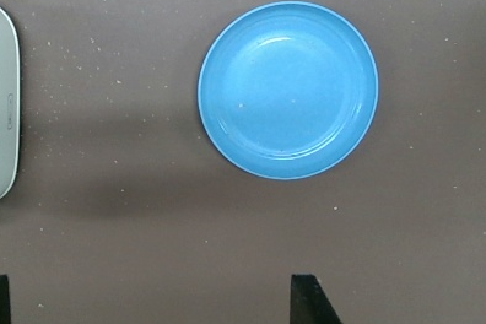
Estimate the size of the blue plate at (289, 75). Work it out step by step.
Physical size ≈ 19.8 cm
Edge pixels: (198, 90), (377, 90)
Apparent size = 377 − 198 = 179 px
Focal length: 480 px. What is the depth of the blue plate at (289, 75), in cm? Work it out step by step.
Distance = focal length × physical size / apparent size = 480 × 19.8 / 179 = 53.1 cm
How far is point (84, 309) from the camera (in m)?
0.588
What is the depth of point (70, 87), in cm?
54.0
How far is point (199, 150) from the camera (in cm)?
55.6
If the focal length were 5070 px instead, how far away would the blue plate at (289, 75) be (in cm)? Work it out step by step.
Distance = focal length × physical size / apparent size = 5070 × 19.8 / 179 = 560.8 cm
